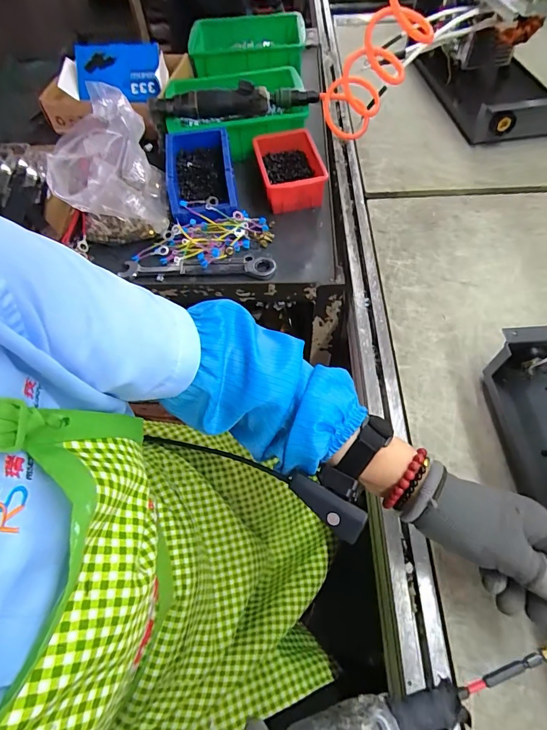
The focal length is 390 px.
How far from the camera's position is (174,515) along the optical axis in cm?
42.2

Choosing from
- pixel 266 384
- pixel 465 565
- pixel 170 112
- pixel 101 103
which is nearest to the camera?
pixel 266 384

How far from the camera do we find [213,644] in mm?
422

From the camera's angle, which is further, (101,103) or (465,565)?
(101,103)

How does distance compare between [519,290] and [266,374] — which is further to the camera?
[519,290]

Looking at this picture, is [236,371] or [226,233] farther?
[226,233]

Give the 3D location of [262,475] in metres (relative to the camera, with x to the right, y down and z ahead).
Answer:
(-0.016, 0.155, 0.551)

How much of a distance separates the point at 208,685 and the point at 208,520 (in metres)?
0.162

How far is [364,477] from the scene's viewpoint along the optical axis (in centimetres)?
33.5

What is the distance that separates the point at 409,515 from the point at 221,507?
25.2cm

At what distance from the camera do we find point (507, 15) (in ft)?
2.188

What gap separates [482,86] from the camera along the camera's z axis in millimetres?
832

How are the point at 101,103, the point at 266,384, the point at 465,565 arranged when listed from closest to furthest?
the point at 266,384 → the point at 465,565 → the point at 101,103

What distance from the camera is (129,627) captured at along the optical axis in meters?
0.244

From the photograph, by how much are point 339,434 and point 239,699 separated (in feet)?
1.045

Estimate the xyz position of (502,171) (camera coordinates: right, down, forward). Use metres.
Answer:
(0.403, -0.340, 0.690)

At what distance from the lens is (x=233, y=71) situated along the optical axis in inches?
29.16

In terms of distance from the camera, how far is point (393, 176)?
2.220 feet

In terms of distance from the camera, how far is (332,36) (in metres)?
0.985

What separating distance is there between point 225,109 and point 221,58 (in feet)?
0.702

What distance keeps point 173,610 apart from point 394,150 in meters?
0.774

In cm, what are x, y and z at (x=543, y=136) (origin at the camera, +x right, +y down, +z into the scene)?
(50.1, -42.4, 72.8)

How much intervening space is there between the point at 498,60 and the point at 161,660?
1131 mm
